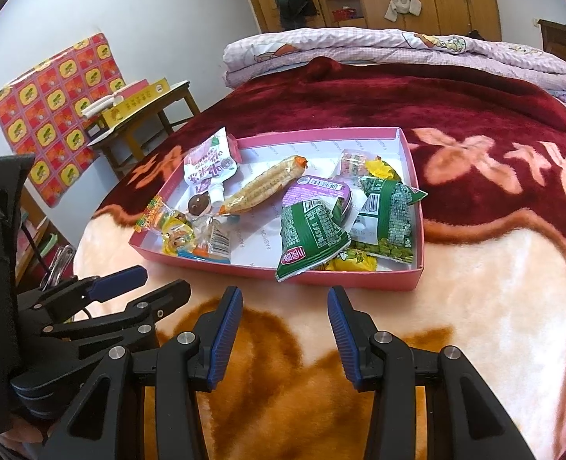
what depth is the long yellow bar located at (x=264, y=190) at
[metres] Roughly is fine. Answer in a sentence. -> The long yellow bar located at (x=264, y=190) lies at roughly 0.22 metres from the camera.
Now determine: the spot at (x=425, y=86) or the spot at (x=387, y=224), which is farther from the camera? Answer in a sentence. -> Of the spot at (x=425, y=86) and the spot at (x=387, y=224), the one farther from the camera is the spot at (x=425, y=86).
How far from the long yellow bar located at (x=264, y=190) is the pink shallow tray located at (x=364, y=277), in metres? Roughly is fine. Answer in a sentence. -> The vector from the pink shallow tray located at (x=364, y=277) to the long yellow bar located at (x=264, y=190) has a length of 0.12 metres.
What is the depth value of the pink shallow tray located at (x=364, y=277), in metres? Roughly is fine. Answer in a sentence. -> The camera sees the pink shallow tray located at (x=364, y=277) at a depth of 0.14 metres.
